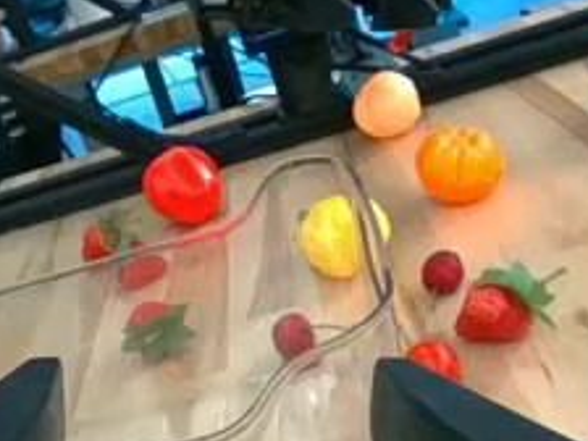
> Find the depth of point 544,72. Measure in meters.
~0.741 m
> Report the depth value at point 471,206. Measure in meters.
~0.554 m
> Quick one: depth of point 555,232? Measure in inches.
~19.4 in
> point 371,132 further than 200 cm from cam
No
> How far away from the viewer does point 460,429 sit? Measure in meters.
~0.087 m
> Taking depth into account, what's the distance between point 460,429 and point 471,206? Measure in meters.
~0.477 m
